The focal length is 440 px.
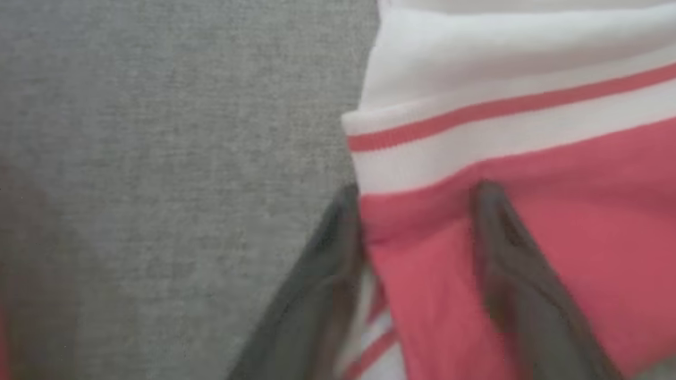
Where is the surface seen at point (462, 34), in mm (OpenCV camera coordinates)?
(28, -36, 95)

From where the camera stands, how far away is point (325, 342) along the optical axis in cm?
7.2

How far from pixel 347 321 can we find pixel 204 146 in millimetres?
52

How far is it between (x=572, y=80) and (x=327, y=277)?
0.07 meters

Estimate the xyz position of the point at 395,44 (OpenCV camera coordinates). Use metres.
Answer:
(0.013, -0.033, 0.096)

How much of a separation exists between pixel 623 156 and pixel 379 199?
0.06 m

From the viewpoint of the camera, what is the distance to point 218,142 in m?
0.11

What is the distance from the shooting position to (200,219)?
0.10m

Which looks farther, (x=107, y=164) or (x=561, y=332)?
(x=107, y=164)

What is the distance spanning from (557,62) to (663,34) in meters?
0.03

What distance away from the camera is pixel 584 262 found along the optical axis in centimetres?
8.6

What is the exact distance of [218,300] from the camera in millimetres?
95

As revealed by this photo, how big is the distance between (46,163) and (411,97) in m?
0.08

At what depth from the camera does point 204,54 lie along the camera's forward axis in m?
0.11

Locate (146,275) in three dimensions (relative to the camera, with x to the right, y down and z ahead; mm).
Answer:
(-38, 17, 98)

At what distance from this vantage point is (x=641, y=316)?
0.265ft

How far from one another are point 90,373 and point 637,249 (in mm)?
114

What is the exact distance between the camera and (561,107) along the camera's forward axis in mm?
97

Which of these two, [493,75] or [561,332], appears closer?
[561,332]

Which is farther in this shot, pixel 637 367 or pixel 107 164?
pixel 107 164

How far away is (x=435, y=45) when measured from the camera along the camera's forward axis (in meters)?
0.10
